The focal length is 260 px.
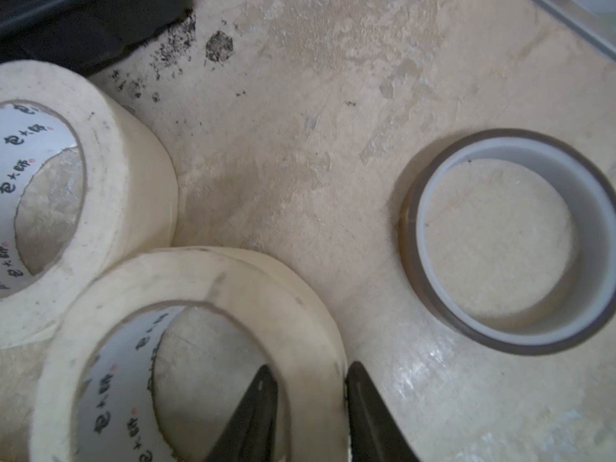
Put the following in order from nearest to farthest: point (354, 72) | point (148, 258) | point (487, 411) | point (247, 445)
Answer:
point (247, 445) → point (148, 258) → point (487, 411) → point (354, 72)

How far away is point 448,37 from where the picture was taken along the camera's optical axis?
0.143 m

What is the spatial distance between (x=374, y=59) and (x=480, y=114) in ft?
0.207

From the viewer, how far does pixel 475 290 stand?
123 millimetres

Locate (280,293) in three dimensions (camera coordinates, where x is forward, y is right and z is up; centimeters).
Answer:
(8.4, -0.9, -1.9)

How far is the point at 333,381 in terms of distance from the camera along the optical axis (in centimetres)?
8.0

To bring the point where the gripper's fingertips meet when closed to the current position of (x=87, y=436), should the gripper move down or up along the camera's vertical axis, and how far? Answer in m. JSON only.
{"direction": "down", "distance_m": 0.018}

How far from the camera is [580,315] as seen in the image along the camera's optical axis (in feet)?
0.353

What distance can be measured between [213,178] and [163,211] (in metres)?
0.030

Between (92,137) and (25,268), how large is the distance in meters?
0.093

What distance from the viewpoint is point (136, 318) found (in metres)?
0.092

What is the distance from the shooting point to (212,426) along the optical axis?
12.5cm

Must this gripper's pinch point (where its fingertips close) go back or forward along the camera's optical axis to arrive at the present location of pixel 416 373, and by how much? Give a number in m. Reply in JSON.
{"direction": "forward", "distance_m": 0.026}

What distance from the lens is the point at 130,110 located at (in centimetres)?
15.2

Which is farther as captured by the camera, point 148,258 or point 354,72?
point 354,72

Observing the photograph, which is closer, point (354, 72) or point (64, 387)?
point (64, 387)

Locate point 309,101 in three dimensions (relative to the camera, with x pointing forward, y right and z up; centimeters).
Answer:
(14.4, 0.1, 6.7)

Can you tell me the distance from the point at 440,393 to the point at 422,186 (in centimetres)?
8.9

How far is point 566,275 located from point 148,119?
0.227 meters

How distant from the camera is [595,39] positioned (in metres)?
0.137

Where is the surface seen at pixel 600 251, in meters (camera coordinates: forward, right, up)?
(0.111, 0.126, -0.008)

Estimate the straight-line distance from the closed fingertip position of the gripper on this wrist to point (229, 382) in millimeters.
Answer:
54

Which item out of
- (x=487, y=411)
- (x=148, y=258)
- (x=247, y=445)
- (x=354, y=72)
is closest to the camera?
(x=247, y=445)

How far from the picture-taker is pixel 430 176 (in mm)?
118

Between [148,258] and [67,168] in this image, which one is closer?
[148,258]

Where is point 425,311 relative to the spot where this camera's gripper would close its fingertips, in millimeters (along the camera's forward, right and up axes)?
(29, 55, 14)

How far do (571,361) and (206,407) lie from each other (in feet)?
0.559
